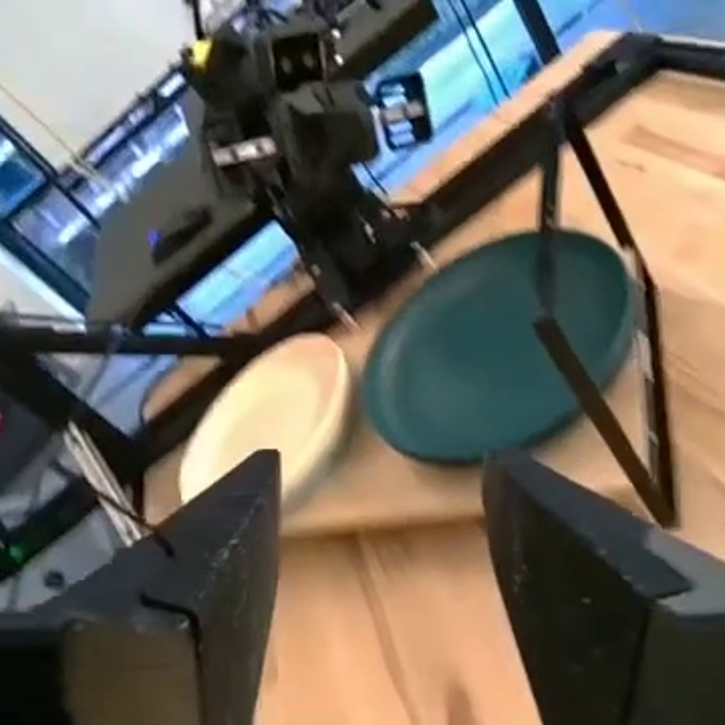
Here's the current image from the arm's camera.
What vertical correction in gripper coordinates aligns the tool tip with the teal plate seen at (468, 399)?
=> Down: 121 mm
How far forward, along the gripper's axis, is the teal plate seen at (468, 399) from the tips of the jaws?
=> 309 mm
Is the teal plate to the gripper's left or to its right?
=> Right
